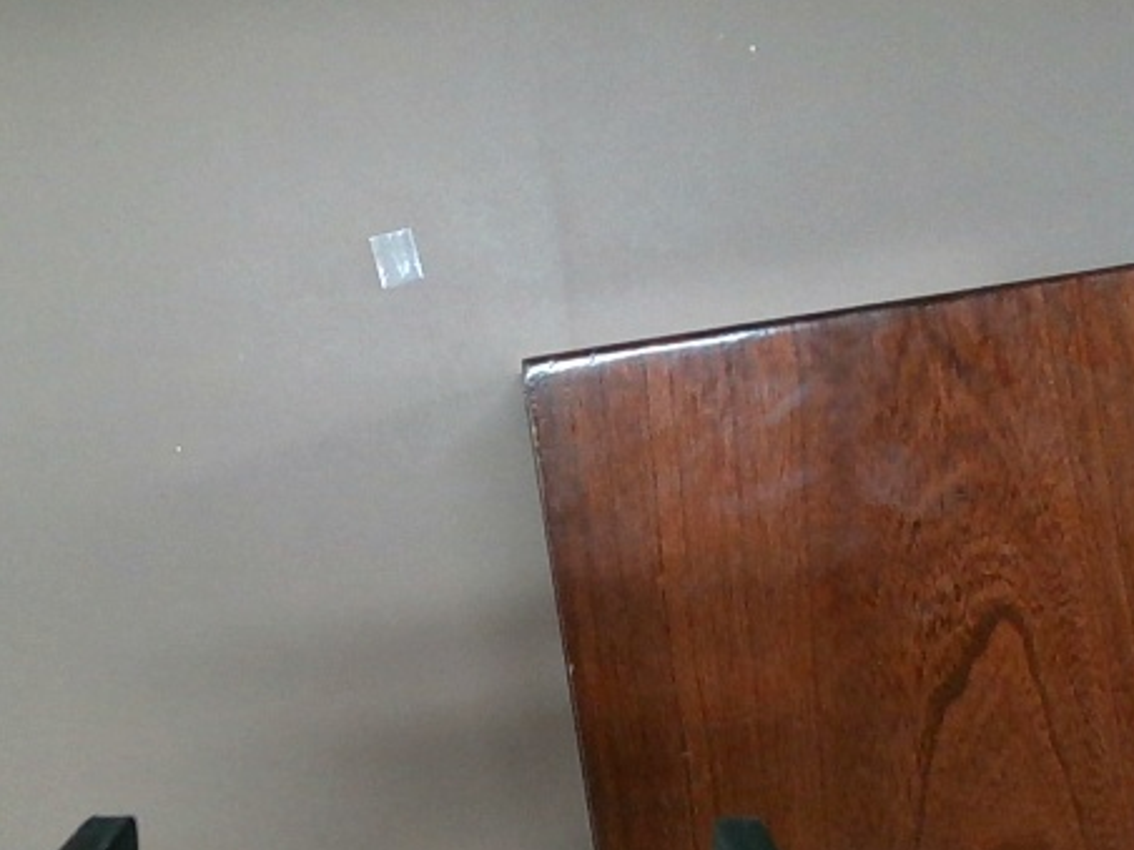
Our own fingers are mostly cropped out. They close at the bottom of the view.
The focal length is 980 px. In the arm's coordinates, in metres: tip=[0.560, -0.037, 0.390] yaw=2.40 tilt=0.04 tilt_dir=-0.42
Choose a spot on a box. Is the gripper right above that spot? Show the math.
Box: at (932, 668)
Going straight down, the gripper lands at: (494, 514)
Gap right in the image ≈ 0.162 m
Gap up in the image ≈ -0.028 m
Image right, in the arm's axes = (cos(yaw), sin(yaw)) = (cos(2.40), sin(2.40)) = (-0.737, 0.675)
Image up, in the arm's axes = (-sin(yaw), cos(yaw)) = (-0.675, -0.737)
Move = gap right * image right + gap up * image up = 0.162 * (-0.737, 0.675) + (-0.028) * (-0.675, -0.737) = (-0.100, 0.130) m
Goal = tip + move = (0.560, -0.037) + (-0.100, 0.130) = (0.460, 0.093) m
Length of the move = sqrt((-0.100)^2 + 0.130^2) = 0.164 m
Lined up (within 0.02 m)? 0.164 >= 0.02, so no
